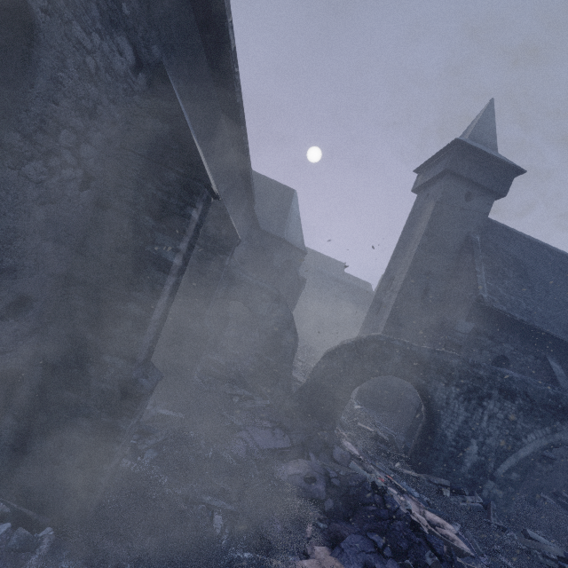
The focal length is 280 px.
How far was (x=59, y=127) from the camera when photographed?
9.12 ft

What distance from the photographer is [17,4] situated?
2.15 m

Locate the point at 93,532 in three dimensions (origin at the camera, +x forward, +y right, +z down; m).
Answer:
(3.80, -2.55, 3.32)

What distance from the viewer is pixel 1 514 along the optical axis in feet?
11.8

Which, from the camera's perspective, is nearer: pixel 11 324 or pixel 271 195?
pixel 11 324

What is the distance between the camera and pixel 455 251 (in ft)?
52.0

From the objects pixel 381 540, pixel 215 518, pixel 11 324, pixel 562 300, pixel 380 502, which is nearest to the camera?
pixel 11 324

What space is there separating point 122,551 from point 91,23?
234 inches

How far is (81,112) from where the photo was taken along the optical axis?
2936 mm

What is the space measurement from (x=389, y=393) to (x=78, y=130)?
54.5 ft

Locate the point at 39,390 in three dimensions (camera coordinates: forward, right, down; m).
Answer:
(3.70, -3.18, 1.38)

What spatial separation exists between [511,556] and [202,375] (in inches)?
378

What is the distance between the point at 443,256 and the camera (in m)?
15.8

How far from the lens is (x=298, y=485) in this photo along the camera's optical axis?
6.31m

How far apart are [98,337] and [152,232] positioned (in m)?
1.56

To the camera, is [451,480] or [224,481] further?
[451,480]

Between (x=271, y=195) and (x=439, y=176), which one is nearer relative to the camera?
(x=439, y=176)

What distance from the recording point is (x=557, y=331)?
1324 centimetres

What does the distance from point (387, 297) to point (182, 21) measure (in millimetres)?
15572

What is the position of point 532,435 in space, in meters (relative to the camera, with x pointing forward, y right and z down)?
(9.23, 8.09, 4.92)

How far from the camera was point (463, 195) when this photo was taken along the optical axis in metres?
15.9

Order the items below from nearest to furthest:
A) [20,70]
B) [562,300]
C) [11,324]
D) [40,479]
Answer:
[20,70]
[11,324]
[40,479]
[562,300]

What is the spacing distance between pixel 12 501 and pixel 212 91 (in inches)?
279
